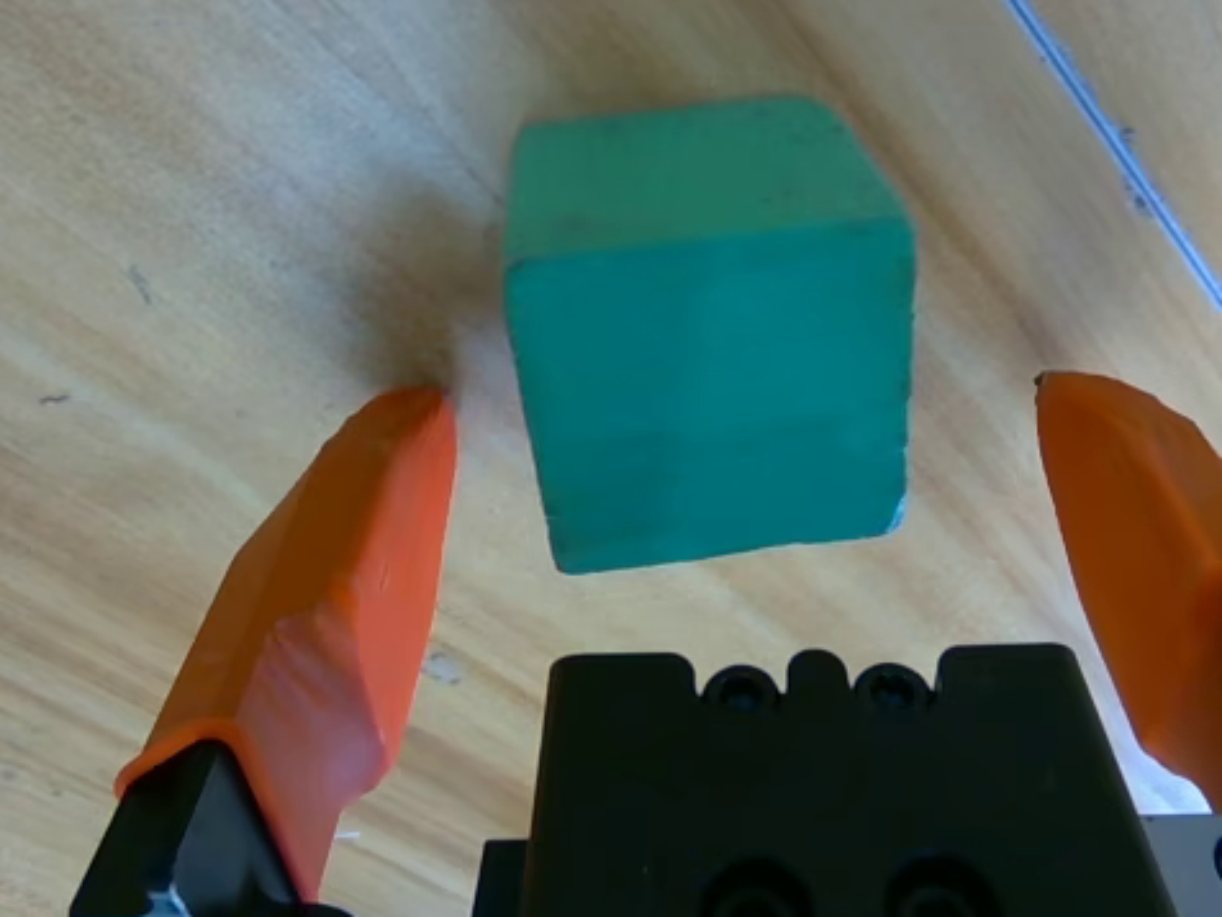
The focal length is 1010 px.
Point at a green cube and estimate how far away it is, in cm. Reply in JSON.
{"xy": [714, 258], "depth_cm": 9.7}
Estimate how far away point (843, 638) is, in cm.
18.4
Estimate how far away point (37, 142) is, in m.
0.12
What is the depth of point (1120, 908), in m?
0.06
